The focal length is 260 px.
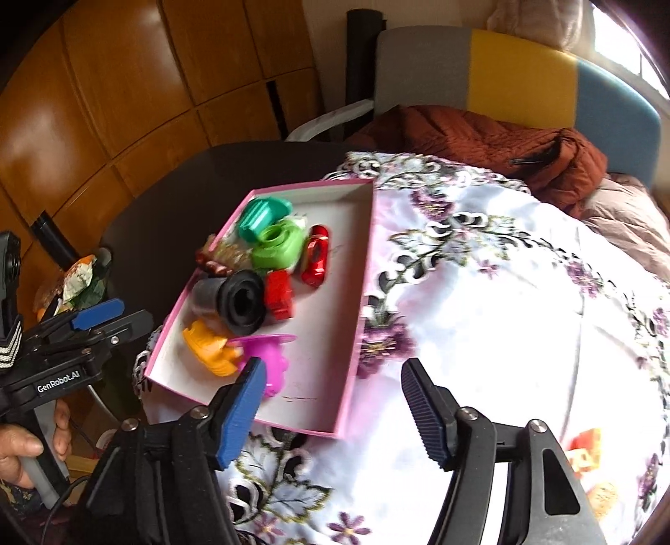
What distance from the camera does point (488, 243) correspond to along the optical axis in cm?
25.5

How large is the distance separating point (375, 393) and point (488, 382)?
3.68 inches

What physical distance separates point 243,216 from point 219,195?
0.576 feet

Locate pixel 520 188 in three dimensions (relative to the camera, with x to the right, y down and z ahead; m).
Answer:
(0.326, -0.183, 0.333)

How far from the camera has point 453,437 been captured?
0.065m

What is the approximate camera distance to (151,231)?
1.424 ft

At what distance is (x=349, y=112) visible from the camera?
752 mm

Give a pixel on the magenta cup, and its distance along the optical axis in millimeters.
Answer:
(272, 360), 180 millimeters

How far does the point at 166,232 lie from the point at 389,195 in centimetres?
40.6

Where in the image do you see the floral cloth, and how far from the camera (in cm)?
(502, 314), 20.3 cm

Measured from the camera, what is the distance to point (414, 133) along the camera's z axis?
0.562 metres

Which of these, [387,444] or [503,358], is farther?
[503,358]

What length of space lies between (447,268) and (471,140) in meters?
0.519

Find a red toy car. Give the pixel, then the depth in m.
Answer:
[316, 255], 0.247 m

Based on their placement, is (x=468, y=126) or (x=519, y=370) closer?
(x=519, y=370)

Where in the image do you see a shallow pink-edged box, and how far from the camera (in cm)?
(326, 335), 21.7 cm

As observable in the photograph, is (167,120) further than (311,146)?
Yes

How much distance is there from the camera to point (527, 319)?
0.640ft

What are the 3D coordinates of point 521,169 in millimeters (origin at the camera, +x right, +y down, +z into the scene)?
(442, -289, 432)

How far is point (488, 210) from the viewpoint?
289 millimetres

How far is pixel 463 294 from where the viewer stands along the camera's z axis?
0.221 meters

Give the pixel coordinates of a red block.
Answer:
(278, 293)
